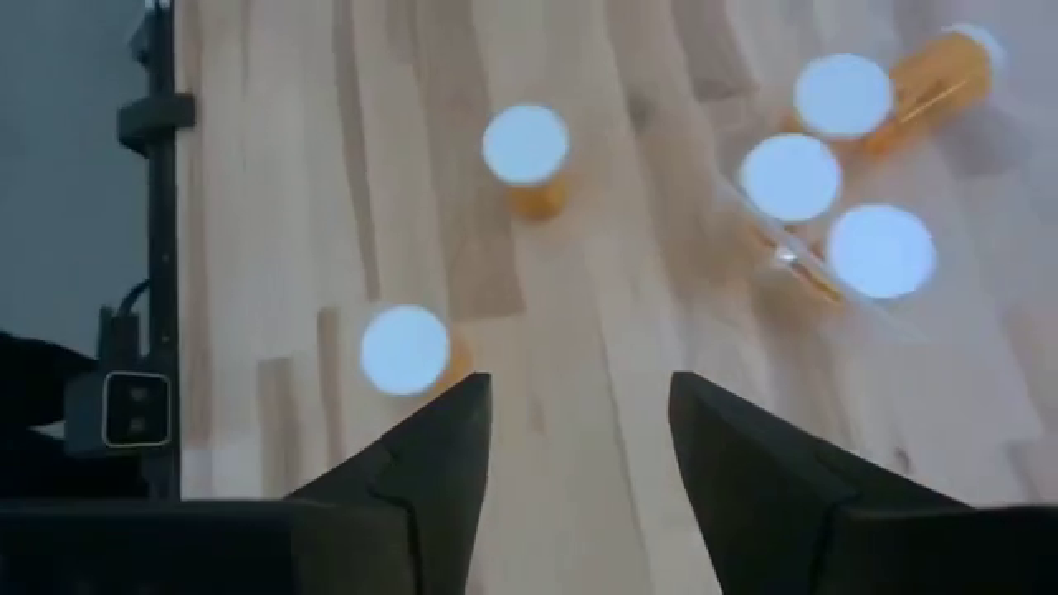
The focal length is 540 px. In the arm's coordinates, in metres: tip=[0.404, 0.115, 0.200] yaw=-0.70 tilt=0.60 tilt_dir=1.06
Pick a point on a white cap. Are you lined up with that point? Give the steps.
White cap: pixel (880, 240)
Where the gripper would land if lowered vertically: (596, 414)
Gap right in the image ≈ 0.133 m
Gap up in the image ≈ 0.077 m
Image right, in the arm's axes = (cos(yaw), sin(yaw)) = (cos(-0.70), sin(-0.70)) = (0.765, -0.644)
Image up, in the arm's axes = (-sin(yaw), cos(yaw)) = (0.644, 0.765)
Move = gap right · image right + gap up · image up = 0.133 · (0.765, -0.644) + 0.077 · (0.644, 0.765) = (0.151, -0.027) m
New position = tip + move = (0.404, 0.115) + (0.151, -0.027) = (0.555, 0.088) m
Distance to move = √(0.151² + (-0.027)²) = 0.153 m
Lined up (within 0.02 m)? 0.153 ≥ 0.02, so no
